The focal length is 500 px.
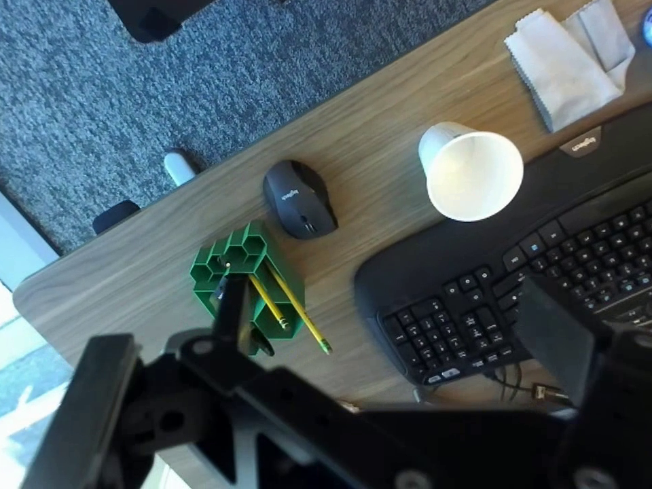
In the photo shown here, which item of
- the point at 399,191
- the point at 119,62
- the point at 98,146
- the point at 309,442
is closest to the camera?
the point at 309,442

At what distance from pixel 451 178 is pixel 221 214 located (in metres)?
0.272

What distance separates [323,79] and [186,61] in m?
0.339

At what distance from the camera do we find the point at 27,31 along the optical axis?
3.808 ft

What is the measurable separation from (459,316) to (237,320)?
0.541 meters

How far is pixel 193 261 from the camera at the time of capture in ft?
2.062

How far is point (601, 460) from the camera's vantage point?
2.96 inches

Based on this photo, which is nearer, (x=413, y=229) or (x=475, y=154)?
(x=475, y=154)

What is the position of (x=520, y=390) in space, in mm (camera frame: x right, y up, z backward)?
(277, -209, -731)

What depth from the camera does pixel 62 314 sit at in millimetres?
658

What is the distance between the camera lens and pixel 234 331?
12.5 centimetres

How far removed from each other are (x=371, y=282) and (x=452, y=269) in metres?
0.099

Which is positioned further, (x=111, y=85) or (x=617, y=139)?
(x=111, y=85)

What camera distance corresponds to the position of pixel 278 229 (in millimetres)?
612

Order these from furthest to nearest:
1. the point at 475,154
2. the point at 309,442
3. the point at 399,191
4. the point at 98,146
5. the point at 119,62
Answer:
the point at 98,146, the point at 119,62, the point at 399,191, the point at 475,154, the point at 309,442

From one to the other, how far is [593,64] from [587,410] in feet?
1.769

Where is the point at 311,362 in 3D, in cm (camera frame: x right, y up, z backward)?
(-2.1, -16.5, -69.7)

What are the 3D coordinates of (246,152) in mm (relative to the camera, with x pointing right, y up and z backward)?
(-93, 107, -572)

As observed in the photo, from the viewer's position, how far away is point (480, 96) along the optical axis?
55.1cm

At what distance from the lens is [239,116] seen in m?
1.256

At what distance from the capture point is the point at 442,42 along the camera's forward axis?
527 millimetres

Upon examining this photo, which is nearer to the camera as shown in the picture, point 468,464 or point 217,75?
point 468,464

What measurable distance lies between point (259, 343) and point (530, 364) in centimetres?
38.5
